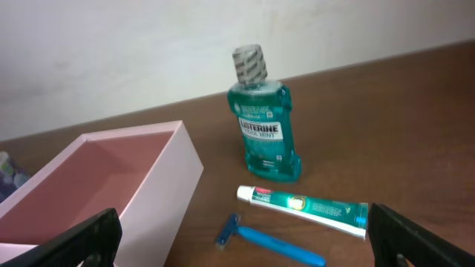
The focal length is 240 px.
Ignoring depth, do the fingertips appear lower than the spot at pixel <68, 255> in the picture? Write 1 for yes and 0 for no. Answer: 0
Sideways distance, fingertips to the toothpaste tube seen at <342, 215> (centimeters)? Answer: 10.9 centimeters to the right
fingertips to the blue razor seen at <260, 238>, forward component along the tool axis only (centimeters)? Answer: 11.4 centimeters
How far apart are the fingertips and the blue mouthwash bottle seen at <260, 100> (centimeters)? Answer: 17.3 centimeters
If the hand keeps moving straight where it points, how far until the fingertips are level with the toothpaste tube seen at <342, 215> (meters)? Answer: 0.117 meters
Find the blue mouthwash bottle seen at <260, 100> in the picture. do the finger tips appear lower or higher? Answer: lower
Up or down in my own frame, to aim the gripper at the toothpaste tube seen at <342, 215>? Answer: down
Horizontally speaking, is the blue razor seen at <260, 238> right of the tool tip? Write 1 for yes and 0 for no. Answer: 1
